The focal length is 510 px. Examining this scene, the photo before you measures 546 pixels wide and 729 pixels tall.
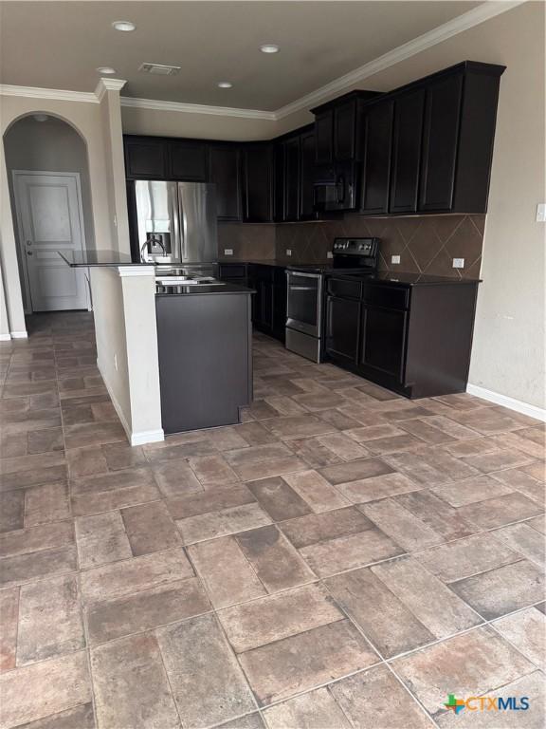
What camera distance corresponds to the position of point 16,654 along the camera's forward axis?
1.55 metres

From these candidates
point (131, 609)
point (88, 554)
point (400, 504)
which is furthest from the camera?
point (400, 504)

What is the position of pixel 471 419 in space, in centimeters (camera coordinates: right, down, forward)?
(138, 38, 352)

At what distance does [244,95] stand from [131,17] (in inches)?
90.4

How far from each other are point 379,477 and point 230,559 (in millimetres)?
1012

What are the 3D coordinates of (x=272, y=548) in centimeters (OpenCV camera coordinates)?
(0, 75, 208)

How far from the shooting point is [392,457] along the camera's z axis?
2932 millimetres

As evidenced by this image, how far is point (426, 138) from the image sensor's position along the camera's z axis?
3764 mm

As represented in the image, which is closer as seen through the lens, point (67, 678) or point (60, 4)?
point (67, 678)

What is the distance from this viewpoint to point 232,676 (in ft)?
4.84

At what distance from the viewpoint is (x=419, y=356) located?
3.85m

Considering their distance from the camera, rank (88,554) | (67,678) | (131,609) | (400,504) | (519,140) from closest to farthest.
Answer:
(67,678) → (131,609) → (88,554) → (400,504) → (519,140)

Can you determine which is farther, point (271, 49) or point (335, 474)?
point (271, 49)

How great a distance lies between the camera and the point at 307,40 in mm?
4180

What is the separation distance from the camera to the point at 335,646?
1579 millimetres

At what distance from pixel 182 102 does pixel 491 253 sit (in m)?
4.43

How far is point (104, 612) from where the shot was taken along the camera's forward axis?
172cm

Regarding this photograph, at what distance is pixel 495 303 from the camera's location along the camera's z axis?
3.74 metres

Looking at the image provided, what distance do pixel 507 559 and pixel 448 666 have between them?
666mm

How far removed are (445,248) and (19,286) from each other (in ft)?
15.6

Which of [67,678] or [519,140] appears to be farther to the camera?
[519,140]

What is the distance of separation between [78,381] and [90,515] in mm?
2283

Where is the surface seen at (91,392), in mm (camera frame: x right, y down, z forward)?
(-1465, 226, 4086)
